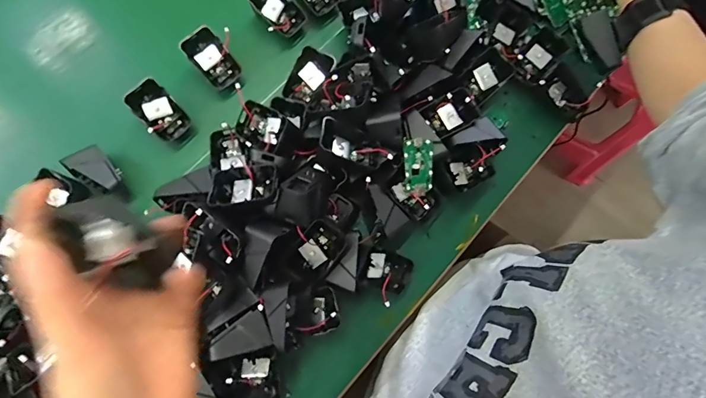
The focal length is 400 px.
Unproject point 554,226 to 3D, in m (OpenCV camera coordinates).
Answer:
(0.629, 0.086, 1.243)

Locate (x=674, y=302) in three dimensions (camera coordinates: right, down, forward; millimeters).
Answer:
(177, 57, 220)

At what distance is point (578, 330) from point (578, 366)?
26 mm

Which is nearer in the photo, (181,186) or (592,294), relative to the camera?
(592,294)

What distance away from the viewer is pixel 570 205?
1.23m

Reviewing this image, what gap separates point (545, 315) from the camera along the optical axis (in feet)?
0.86

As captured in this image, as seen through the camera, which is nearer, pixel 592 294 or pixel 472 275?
pixel 592 294

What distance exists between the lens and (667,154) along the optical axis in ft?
1.30

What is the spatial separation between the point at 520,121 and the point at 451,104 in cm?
10.4

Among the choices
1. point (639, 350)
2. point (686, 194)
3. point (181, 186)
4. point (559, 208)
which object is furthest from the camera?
point (559, 208)

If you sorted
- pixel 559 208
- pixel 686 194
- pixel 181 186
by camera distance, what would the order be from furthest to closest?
pixel 559 208 > pixel 181 186 > pixel 686 194

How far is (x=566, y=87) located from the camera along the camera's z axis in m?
0.50

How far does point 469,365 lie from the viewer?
0.973 ft

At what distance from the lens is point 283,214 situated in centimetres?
41.3

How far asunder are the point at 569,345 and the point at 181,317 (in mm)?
235

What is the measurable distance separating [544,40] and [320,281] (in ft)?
1.32

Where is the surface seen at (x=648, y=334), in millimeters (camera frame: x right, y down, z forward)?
(157, 72, 211)

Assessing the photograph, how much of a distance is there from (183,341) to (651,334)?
265 mm

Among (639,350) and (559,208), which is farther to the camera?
(559,208)

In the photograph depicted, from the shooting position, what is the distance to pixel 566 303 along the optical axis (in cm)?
26.4

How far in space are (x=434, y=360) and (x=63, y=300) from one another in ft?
1.03

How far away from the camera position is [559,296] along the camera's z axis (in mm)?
271

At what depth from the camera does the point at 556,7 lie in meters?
0.53
